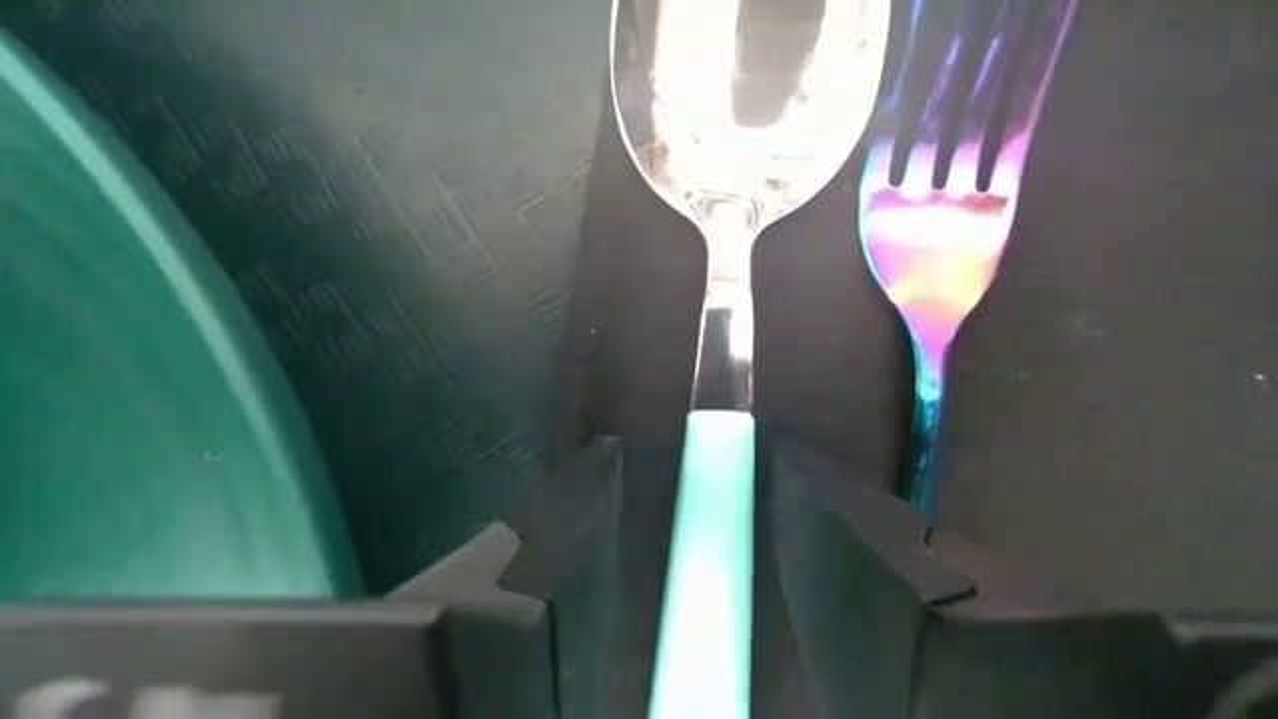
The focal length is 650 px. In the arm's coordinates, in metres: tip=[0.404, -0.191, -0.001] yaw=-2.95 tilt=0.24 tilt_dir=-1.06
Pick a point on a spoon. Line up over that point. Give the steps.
Spoon: at (739, 132)
Going straight down, the gripper lands at: (699, 467)
Offset right in the picture ≈ 0.005 m
Offset up in the picture ≈ 0.053 m
Picture right, in the arm's axes = (cos(yaw), sin(yaw)) = (cos(-2.95), sin(-2.95)) = (-0.982, -0.190)
Picture up, in the arm's axes = (-sin(yaw), cos(yaw)) = (0.190, -0.982)
Move = offset right × picture right + offset up × picture up = 0.005 × (-0.982, -0.190) + 0.053 × (0.190, -0.982) = (0.005, -0.053) m
New position = tip + move = (0.404, -0.191) + (0.005, -0.053) = (0.409, -0.244) m
Distance to move = √(0.005² + (-0.053)²) = 0.053 m
Lined up before the move (within 0.02 m)? 0.053 ≥ 0.02, so no
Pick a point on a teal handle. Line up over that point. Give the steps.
Teal handle: at (703, 640)
Going straight down, the gripper lands at: (699, 467)
Offset right in the picture ≈ 0.001 m
Offset up in the picture ≈ -0.022 m
Picture right, in the arm's axes = (cos(yaw), sin(yaw)) = (cos(-2.95), sin(-2.95)) = (-0.982, -0.190)
Picture up, in the arm's axes = (-sin(yaw), cos(yaw)) = (0.190, -0.982)
Move = offset right × picture right + offset up × picture up = 0.001 × (-0.982, -0.190) + (-0.022) × (0.190, -0.982) = (-0.005, 0.021) m
New position = tip + move = (0.404, -0.191) + (-0.005, 0.021) = (0.399, -0.170) m
Distance to move = √((-0.005)² + 0.021²) = 0.022 m
Lined up before the move (within 0.02 m)? 0.022 ≥ 0.02, so no
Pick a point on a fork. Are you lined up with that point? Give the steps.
Fork: at (951, 142)
Going straight down, the gripper lands at: (699, 467)
Offset right in the picture ≈ 0.036 m
Offset up in the picture ≈ 0.052 m
Picture right, in the arm's axes = (cos(yaw), sin(yaw)) = (cos(-2.95), sin(-2.95)) = (-0.982, -0.190)
Picture up, in the arm's axes = (-sin(yaw), cos(yaw)) = (0.190, -0.982)
Move = offset right × picture right + offset up × picture up = 0.036 × (-0.982, -0.190) + 0.052 × (0.190, -0.982) = (-0.025, -0.058) m
New position = tip + move = (0.404, -0.191) + (-0.025, -0.058) = (0.379, -0.249) m
Distance to move = √((-0.025)² + (-0.058)²) = 0.063 m
Lined up (within 0.02 m)? 0.063 ≥ 0.02, so no
